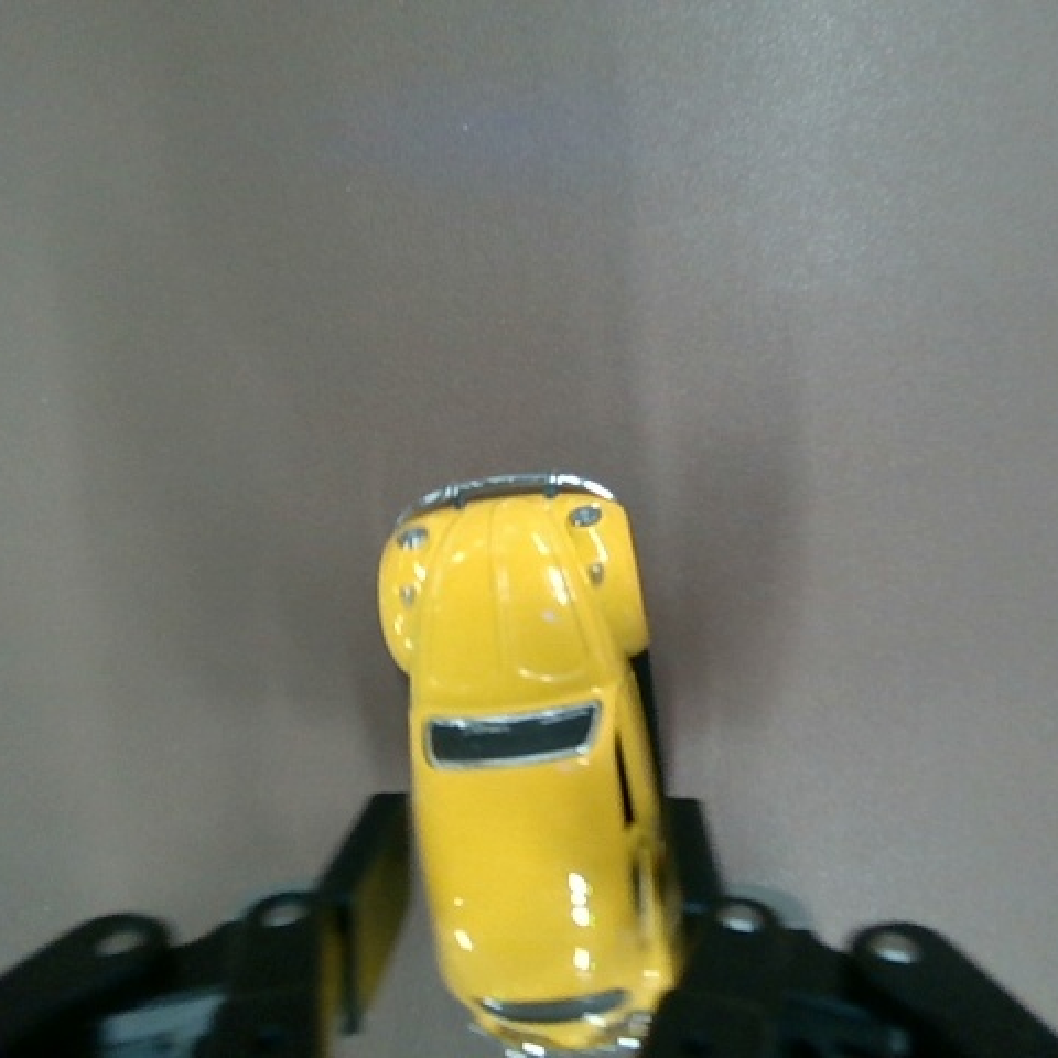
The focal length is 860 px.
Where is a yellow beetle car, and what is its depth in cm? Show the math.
Pixel: (534, 750)
Edges: (412, 786), (653, 745)
Size in the image = √((653 − 412)² + (786 − 745)²) = 244 px
True size ≈ 3.8 cm
Distance = focal length × true size ÷ size in the image = 860 × 3.8 ÷ 244 = 13.4 cm
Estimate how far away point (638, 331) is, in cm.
15.9
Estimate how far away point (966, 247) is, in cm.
15.5
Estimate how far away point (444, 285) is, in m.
0.160
